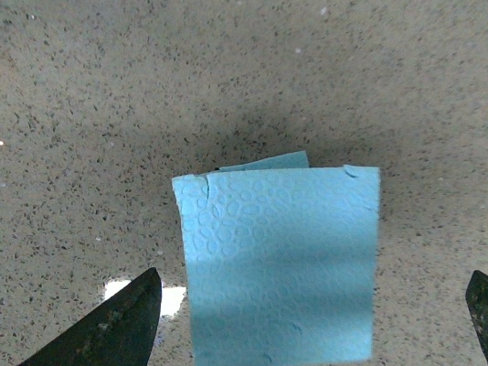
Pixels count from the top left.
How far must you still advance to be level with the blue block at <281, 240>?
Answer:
Approximately 1.0 centimetres.
